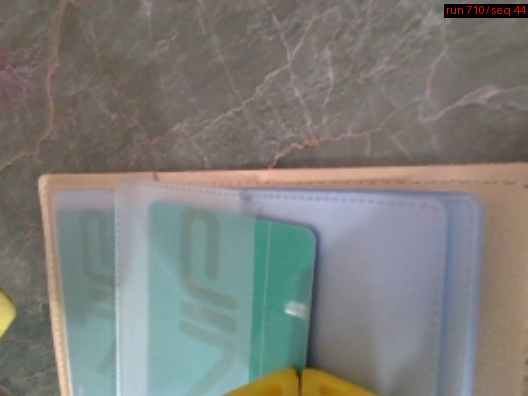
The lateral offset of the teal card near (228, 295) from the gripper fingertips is 0.019 meters left.
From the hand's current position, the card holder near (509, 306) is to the right.
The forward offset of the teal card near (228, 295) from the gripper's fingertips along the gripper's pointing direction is 0.015 meters.
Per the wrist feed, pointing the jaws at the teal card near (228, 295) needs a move up.
